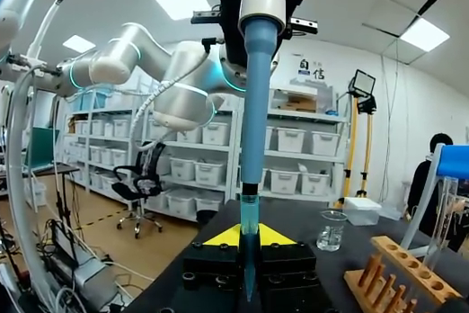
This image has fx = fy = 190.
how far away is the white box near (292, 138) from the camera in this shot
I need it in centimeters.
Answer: 185.2
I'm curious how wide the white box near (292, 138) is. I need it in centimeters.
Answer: 24.5
